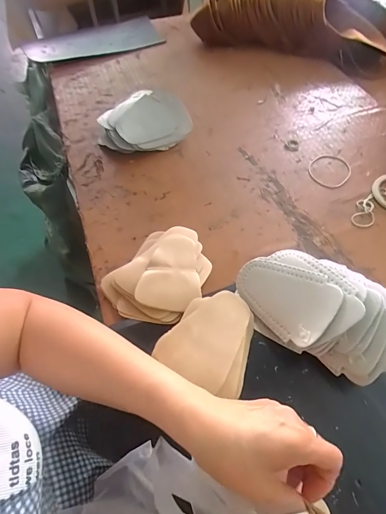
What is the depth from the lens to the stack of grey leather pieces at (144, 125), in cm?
62.9
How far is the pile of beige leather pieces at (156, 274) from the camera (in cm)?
45.7
